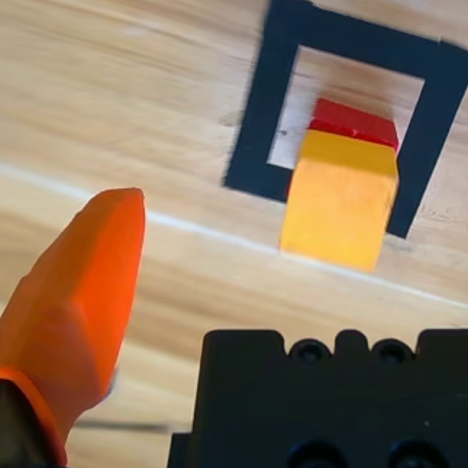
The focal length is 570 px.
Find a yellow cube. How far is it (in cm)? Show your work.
Pixel: (342, 187)
Opposite edges: (326, 259), (354, 139)
Span in the image = sqrt((354 - 326)^2 + (259 - 139)^2) = 123 px
Real span: about 5.0 cm
Distance from the camera = focal length * real span / span in the image = 570 * 5.0 / 123 = 23.2 cm
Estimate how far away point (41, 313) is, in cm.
9.6
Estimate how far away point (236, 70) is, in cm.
28.1
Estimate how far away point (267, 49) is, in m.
0.28
